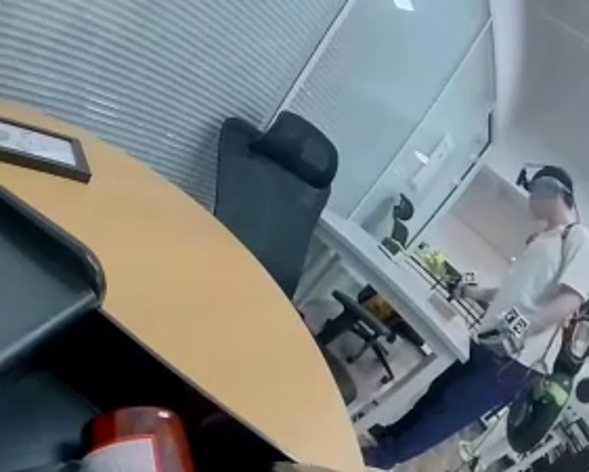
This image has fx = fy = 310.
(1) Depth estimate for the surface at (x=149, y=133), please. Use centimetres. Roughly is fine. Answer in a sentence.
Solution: Measured from the camera, the surface at (x=149, y=133) is 87 cm away.
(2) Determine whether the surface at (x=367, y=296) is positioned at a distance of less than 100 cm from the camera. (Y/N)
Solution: N
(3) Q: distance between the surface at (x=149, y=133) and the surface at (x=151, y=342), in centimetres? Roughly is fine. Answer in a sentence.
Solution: In the real scene, the surface at (x=149, y=133) and the surface at (x=151, y=342) are separated by 84 cm, point to point.
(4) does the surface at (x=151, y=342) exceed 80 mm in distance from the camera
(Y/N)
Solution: Y
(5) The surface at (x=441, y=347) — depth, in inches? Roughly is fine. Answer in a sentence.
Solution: Along the camera's viewing axis, the surface at (x=441, y=347) is 42 in out.
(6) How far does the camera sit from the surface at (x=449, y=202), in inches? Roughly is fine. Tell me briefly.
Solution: The surface at (x=449, y=202) sits 147 in from the camera.
